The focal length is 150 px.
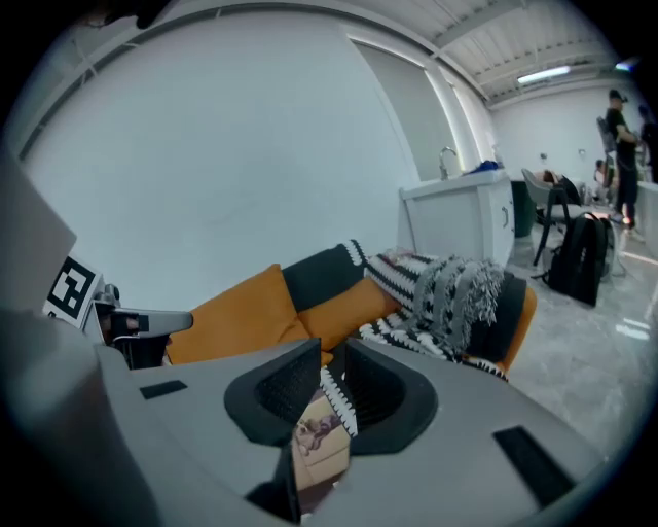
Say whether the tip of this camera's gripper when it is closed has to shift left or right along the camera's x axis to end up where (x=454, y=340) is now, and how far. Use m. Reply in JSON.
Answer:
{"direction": "right", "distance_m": 0.336}

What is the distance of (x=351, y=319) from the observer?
509 mm

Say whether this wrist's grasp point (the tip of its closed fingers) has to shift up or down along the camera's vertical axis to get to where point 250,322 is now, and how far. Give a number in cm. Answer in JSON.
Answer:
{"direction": "down", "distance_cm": 12.0}

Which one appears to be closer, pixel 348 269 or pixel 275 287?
pixel 275 287

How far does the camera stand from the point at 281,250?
0.636m

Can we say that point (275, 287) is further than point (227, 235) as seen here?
No

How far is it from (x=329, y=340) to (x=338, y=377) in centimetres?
12.6

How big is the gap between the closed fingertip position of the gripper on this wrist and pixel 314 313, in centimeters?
45.6

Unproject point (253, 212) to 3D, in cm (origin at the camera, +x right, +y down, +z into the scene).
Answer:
(-31.2, -20.1, 57.2)

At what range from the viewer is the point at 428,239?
0.827m

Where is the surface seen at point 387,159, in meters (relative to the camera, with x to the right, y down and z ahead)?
(0.325, -0.606, 0.788)

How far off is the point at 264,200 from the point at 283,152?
23.1 cm

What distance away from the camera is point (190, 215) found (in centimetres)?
47.6

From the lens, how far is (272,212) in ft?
1.976

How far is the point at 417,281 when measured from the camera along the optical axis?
41.9cm

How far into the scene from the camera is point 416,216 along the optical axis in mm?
832

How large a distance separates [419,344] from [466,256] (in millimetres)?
598

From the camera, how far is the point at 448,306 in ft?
1.083

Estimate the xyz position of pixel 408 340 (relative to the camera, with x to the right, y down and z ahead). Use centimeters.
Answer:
(21.5, 21.6, 38.3)

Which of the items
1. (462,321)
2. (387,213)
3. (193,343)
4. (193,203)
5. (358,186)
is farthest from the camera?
(387,213)

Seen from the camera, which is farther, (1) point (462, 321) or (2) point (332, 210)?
(2) point (332, 210)

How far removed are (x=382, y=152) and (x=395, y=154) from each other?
103 mm

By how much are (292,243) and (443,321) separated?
60.4 cm

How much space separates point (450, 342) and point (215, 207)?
0.906 meters

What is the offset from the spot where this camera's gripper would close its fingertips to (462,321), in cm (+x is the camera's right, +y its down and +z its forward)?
(32.4, 9.0, 19.4)

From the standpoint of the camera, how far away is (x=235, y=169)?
0.520m

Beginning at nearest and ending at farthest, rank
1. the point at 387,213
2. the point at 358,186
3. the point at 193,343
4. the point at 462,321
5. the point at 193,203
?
1. the point at 462,321
2. the point at 193,343
3. the point at 193,203
4. the point at 358,186
5. the point at 387,213
